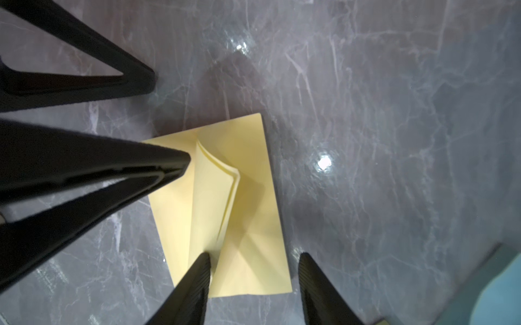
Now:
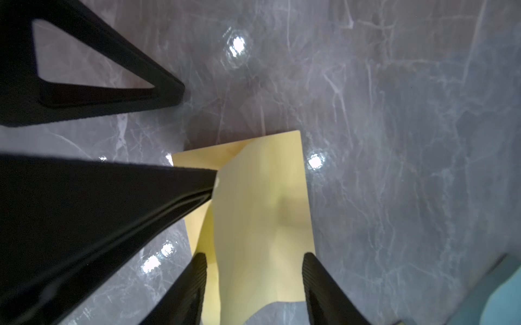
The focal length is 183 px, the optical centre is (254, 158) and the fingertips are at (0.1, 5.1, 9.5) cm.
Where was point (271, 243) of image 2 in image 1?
[238, 233]
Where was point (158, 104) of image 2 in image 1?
[128, 91]
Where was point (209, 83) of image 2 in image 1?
[173, 71]
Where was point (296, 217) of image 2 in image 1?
[262, 205]
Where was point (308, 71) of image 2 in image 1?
[269, 51]
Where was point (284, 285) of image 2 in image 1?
[255, 278]
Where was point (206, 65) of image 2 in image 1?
[169, 53]
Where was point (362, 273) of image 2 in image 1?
[338, 265]
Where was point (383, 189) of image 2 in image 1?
[355, 174]
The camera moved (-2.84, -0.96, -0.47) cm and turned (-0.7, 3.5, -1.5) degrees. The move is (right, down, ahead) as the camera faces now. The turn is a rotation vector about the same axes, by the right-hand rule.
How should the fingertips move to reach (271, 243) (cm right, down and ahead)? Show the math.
In image 1: (238, 233)
Lens distortion: small
With the camera's turn undone = (238, 233) rotated by (0.7, -3.5, 1.5) degrees = (225, 230)
Parallax in x = 225 − 271 = -46 px
Pixels from centre = 225 − 254 = -29 px
Depth = (focal length × move right − pixels from centre × move ahead) / parallax = (183 × (-2.84) − (-29) × (-0.47)) / (-46) = (-519.72 − 13.63) / (-46) = -533.35 / (-46) = 11.6 cm
Right of the camera ≈ 1.1 cm
Down from the camera ≈ 5.0 cm
From the fingertips = (right, down, depth) − fingertips = (1.1, 5.0, 11.6) − (0.1, 5.1, 9.5) = (1.0, -0.1, 2.1) cm
Between the fingers? no
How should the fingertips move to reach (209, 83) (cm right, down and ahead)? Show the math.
In image 1: (173, 71)
Lens distortion: small
With the camera's turn undone = (173, 71) rotated by (0.7, -3.5, 1.5) degrees = (161, 63)
Parallax in x = 161 − 209 = -48 px
Pixels from centre = 161 − 254 = -93 px
Depth = (focal length × move right − pixels from centre × move ahead) / parallax = (183 × (-2.84) − (-93) × (-0.47)) / (-48) = (-519.72 − 43.71) / (-48) = -563.43 / (-48) = 11.7 cm
Right of the camera ≈ -2.9 cm
Down from the camera ≈ -4.5 cm
From the fingertips = (right, down, depth) − fingertips = (-2.9, -4.5, 11.7) − (0.1, 5.1, 9.5) = (-3.0, -9.6, 2.2) cm
Between the fingers? no
